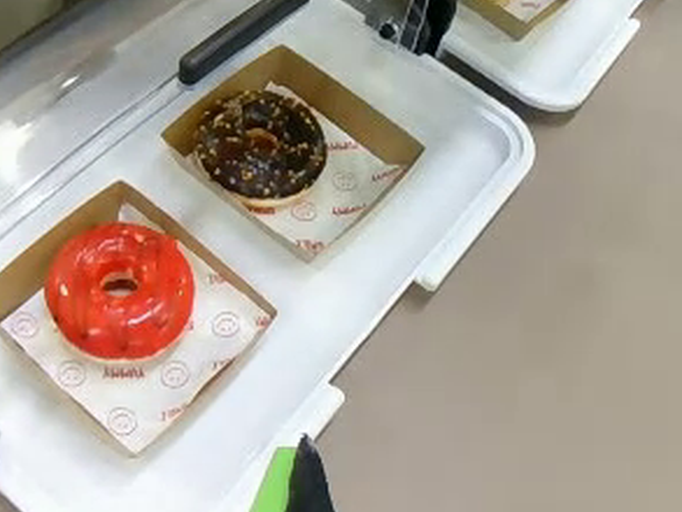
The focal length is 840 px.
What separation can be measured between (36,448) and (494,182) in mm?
370

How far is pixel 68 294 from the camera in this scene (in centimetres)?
49.3

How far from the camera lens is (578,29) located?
753 mm

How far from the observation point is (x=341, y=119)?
629mm

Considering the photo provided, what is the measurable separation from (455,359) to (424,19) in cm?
26.8

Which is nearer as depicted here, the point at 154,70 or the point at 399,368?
the point at 154,70

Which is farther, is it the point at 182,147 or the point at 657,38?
the point at 657,38

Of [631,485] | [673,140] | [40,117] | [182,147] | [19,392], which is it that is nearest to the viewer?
[40,117]

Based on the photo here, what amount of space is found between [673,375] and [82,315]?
0.412 m

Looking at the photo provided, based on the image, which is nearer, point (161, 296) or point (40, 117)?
point (40, 117)

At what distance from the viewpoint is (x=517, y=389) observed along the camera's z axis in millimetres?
556

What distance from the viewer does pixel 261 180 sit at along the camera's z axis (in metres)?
0.573

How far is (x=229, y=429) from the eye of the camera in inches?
19.51

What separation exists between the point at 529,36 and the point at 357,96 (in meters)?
0.191

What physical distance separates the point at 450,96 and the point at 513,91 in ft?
0.190

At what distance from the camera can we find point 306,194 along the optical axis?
0.591 meters

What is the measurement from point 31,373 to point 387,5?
0.388 meters

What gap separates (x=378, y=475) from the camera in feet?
1.674

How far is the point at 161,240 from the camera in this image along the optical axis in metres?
0.523

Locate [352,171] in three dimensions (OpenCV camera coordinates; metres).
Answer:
(0.008, -0.062, 0.613)

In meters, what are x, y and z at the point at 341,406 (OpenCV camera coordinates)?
(-0.001, 0.090, 0.503)

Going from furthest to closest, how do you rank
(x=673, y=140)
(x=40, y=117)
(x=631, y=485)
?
(x=673, y=140) → (x=631, y=485) → (x=40, y=117)

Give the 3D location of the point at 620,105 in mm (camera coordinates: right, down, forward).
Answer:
(249, -135, 718)
